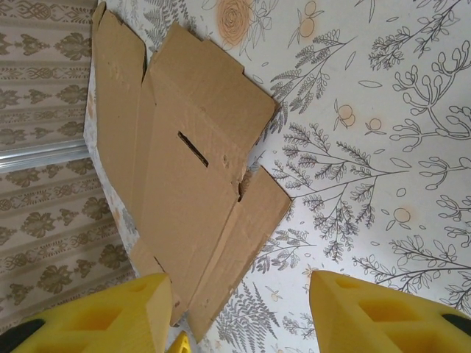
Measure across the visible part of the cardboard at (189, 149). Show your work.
Real size ≈ 36.5 cm
Edge pixels: (172, 25), (214, 319)
Size in the image = √((214 − 172)² + (319 − 25)²) = 297 px
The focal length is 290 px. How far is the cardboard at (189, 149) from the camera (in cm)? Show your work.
Distance from the camera = focal length × real size / size in the image = 290 × 36.5 / 297 = 35.6 cm
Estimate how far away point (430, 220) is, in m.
0.15
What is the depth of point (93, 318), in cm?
7.2
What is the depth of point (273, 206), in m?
0.25
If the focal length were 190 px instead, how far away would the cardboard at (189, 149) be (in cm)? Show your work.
Distance from the camera = focal length × real size / size in the image = 190 × 36.5 / 297 = 23.4 cm
